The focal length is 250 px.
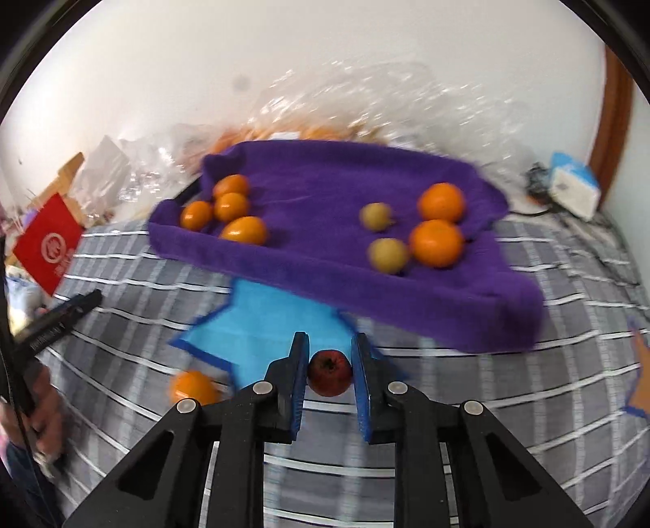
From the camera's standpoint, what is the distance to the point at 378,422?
0.065 meters

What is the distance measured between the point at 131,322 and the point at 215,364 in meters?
0.111

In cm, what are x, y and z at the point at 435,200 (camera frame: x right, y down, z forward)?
(9.2, -6.8, 20.1)

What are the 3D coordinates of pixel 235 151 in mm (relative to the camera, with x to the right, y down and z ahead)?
(-139, -184, 315)

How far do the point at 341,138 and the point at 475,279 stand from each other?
0.284 metres

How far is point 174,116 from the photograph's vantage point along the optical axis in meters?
0.408

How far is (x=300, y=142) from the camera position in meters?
0.305

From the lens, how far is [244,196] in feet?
0.785

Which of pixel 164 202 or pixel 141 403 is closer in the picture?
pixel 141 403

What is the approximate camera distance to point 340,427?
126 millimetres

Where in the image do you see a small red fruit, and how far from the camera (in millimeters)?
(329,373), 104 millimeters

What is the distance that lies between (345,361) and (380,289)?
57 mm

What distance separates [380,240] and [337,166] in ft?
0.551

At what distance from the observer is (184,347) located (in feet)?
0.532

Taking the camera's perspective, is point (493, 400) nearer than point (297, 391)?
No

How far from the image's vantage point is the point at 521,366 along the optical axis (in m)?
0.133

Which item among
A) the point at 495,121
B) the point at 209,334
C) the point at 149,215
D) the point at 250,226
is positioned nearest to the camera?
the point at 209,334

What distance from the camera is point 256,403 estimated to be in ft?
0.226
